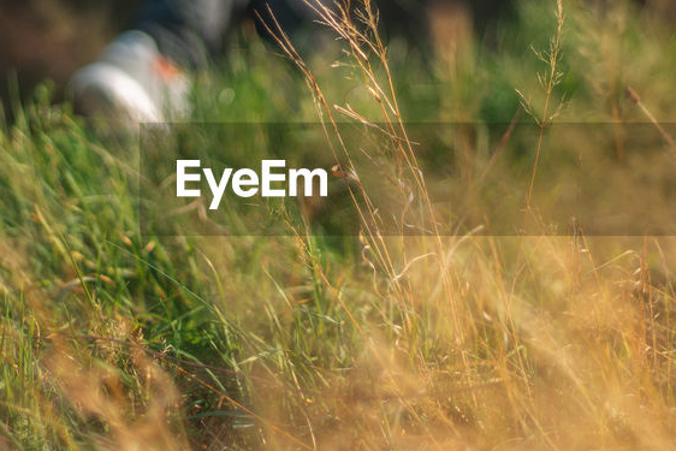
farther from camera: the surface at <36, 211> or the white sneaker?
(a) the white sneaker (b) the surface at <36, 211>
(a)
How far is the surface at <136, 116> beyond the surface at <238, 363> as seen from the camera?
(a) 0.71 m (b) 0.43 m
(b)
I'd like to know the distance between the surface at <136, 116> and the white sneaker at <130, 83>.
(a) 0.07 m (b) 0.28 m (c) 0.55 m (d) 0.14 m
(a)
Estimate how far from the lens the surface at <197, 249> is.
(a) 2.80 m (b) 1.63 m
(b)
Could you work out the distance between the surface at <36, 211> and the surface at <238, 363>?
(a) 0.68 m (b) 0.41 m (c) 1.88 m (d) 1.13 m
(b)
